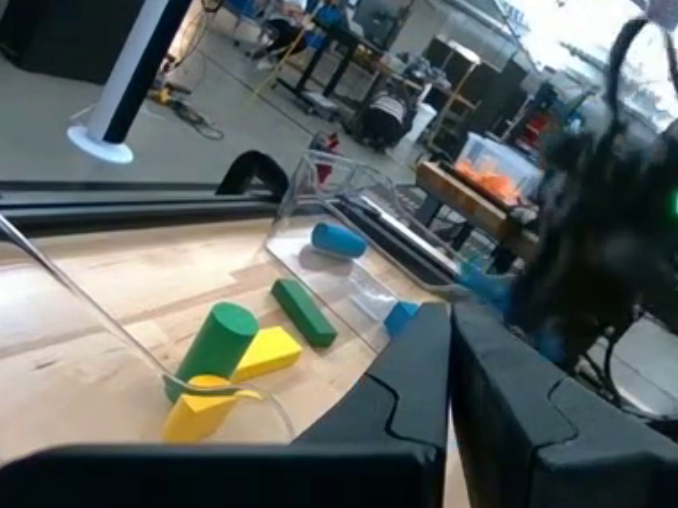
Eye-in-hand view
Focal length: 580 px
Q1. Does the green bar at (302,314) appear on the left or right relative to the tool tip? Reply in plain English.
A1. Relative to the end effector, the green bar at (302,314) falls on the left.

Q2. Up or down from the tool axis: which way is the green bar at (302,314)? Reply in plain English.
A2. In the tool frame, pointing straight at the green bar at (302,314) requires the gripper to move down.

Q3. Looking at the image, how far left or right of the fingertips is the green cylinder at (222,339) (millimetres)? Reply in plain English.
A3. The side offset from the fingertips to the green cylinder at (222,339) works out to 110 millimetres to the left.

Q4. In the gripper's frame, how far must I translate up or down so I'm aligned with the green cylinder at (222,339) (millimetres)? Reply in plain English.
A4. The TCP, moving up or down in the gripper's frame to center on the green cylinder at (222,339), needs to go 112 millimetres down.

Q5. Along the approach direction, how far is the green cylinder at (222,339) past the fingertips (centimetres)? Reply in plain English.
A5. Along the gripper's pointing direction, the green cylinder at (222,339) lies ahead of the fingertips by 18.6 centimetres.

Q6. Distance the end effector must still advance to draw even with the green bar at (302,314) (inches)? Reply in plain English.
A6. The remaining forward travel before the fingers are even with the green bar at (302,314) is 13.2 inches.

